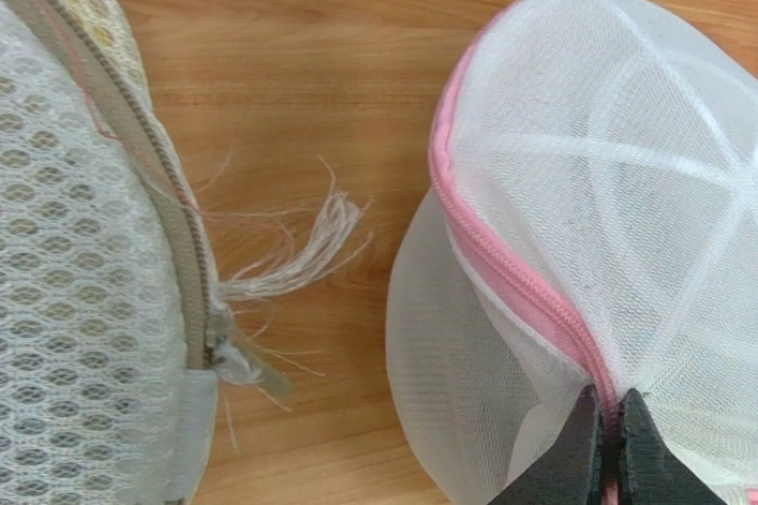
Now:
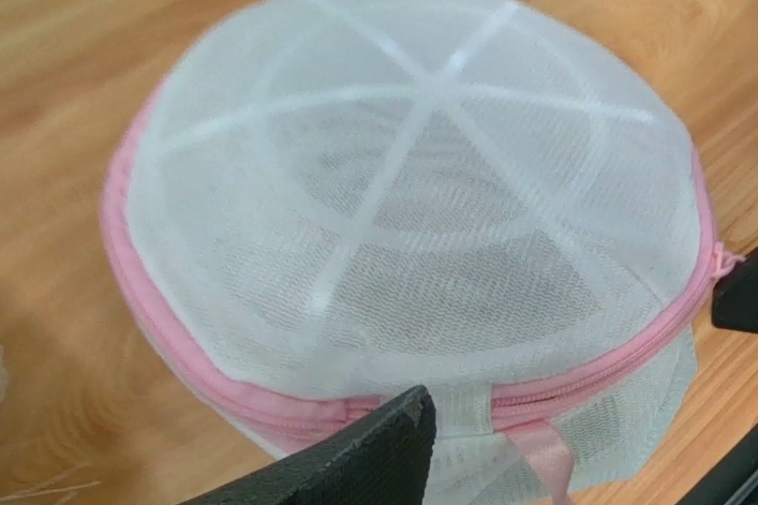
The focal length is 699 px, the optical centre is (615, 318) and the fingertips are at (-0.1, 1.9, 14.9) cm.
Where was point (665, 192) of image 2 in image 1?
out of view
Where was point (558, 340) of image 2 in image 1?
out of view
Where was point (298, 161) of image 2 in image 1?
[631, 219]
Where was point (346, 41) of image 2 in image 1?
[671, 96]
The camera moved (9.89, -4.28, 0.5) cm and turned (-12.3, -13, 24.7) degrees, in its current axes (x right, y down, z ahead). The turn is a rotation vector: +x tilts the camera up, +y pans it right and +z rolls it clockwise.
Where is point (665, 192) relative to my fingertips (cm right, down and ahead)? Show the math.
In image 1: out of view, so can't triangulate
Depth by eye ≈ 18.6 cm
Right of the camera = (x - centre x) × depth / focal length = (665 - 615) × 18.6 / 699 = 1.3 cm
Down from the camera = (y - centre y) × depth / focal length = (192 - 318) × 18.6 / 699 = -3.4 cm
Offset = (right, down, depth) - fingertips = (1.3, -3.4, 18.6) - (-0.1, 1.9, 14.9) = (1.4, -5.3, 3.7) cm
Would the fingertips close on that exact spot? no
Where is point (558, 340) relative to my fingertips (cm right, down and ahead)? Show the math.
In image 1: out of view, so can't triangulate
Depth by eye ≈ 16.4 cm
Right of the camera = (x - centre x) × depth / focal length = (558 - 615) × 16.4 / 699 = -1.3 cm
Down from the camera = (y - centre y) × depth / focal length = (340 - 318) × 16.4 / 699 = 0.5 cm
Offset = (right, down, depth) - fingertips = (-1.3, 0.5, 16.4) - (-0.1, 1.9, 14.9) = (-1.2, -1.4, 1.5) cm
Would the fingertips close on that exact spot? no
